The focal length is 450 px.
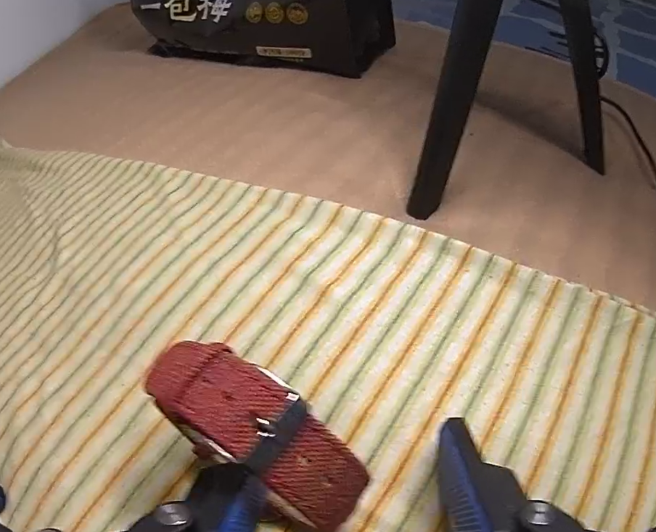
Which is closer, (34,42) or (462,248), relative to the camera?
(462,248)

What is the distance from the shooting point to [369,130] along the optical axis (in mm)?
246

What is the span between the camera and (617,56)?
0.371 meters

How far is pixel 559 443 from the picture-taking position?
0.386 feet

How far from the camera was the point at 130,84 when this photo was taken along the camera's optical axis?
0.331 m

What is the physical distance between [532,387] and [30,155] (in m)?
0.338

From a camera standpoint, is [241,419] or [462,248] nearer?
[241,419]

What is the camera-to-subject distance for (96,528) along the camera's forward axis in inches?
4.35

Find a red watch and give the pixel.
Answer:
(257, 434)

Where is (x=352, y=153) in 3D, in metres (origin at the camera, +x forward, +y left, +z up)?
(0.230, -0.012, 0.060)

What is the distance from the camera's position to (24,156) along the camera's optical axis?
0.875 feet

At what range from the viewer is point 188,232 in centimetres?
19.4

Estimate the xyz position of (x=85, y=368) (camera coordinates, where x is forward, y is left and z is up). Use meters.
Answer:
(0.151, 0.095, -0.037)

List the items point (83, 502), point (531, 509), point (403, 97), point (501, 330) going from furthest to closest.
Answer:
point (403, 97)
point (501, 330)
point (83, 502)
point (531, 509)

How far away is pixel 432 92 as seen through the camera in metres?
0.278

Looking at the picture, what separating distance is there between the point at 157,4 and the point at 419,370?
374mm

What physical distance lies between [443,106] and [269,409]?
152 millimetres

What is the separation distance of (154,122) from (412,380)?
0.790 feet
